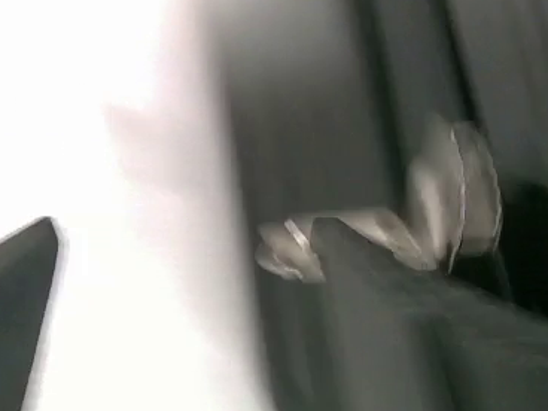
The range from the camera to the surface at 66,322 is 212 millimeters.
Ranking the surface at 207,399 and the surface at 477,322 by depth, the farther comes out as the surface at 207,399.
Along the optical axis, the surface at 34,243 is offset behind the surface at 475,395 by 58 millimeters.
The distance from the camera to the surface at 204,43 is 264 millimeters.
Judging by eye, the surface at 73,282 is 216 millimeters from the camera.
